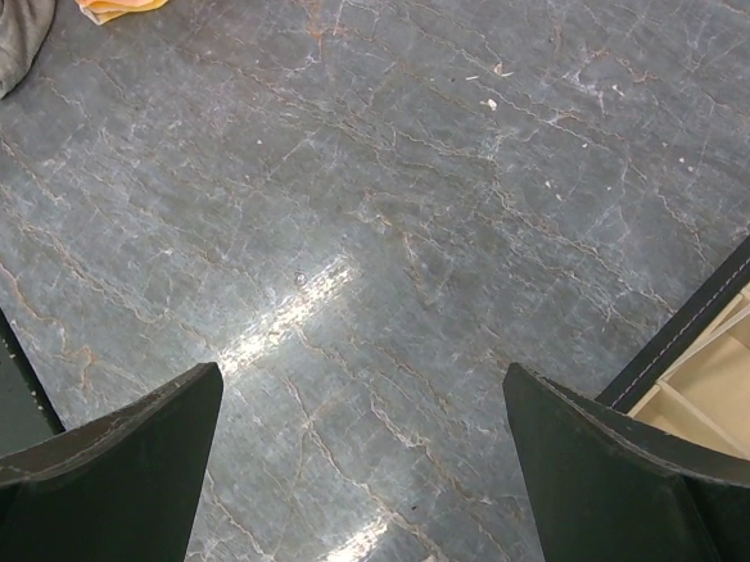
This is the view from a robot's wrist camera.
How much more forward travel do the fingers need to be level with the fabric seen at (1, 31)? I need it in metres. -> 0.314
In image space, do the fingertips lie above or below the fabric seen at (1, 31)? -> below
